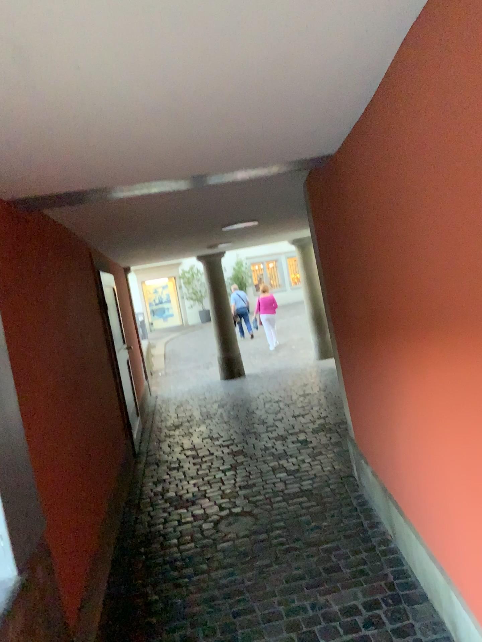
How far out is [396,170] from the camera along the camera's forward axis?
1.63 m

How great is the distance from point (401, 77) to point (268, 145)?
0.89 meters

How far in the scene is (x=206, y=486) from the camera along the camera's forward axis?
3.91 metres

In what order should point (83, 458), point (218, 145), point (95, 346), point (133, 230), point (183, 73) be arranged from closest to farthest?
point (183, 73) → point (218, 145) → point (83, 458) → point (95, 346) → point (133, 230)

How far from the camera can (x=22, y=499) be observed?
1.88 metres

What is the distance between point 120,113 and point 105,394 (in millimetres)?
3112

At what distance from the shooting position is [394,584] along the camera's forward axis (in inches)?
93.2

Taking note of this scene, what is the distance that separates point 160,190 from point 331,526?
7.00 ft

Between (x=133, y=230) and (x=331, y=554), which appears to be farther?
(x=133, y=230)

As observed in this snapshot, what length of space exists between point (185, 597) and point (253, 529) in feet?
2.16

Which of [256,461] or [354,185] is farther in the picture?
[256,461]

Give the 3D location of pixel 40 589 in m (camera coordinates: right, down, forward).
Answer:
(-0.69, 0.96, 1.86)

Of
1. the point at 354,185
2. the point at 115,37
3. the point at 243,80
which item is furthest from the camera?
the point at 354,185

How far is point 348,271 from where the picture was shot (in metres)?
2.65

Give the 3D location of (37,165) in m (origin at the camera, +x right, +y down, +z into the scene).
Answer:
(-0.72, -0.53, 1.91)

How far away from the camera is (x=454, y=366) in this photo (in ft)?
4.89

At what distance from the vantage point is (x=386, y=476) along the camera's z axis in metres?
2.72

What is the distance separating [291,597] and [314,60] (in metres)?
2.18

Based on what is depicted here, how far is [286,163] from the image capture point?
271 cm

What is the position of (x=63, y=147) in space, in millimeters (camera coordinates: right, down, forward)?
(-579, -543, 1750)

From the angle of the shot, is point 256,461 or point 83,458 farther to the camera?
point 256,461

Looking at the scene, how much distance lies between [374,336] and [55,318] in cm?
166

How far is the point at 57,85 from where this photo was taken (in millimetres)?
1241
